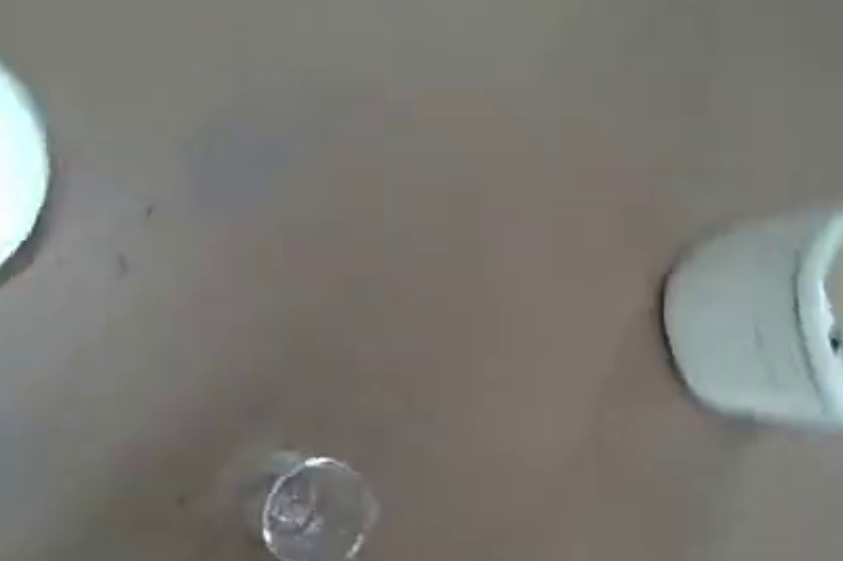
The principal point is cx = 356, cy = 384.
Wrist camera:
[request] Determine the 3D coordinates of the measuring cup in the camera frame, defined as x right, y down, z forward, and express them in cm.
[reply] (-2.5, 7.8, 49.5)
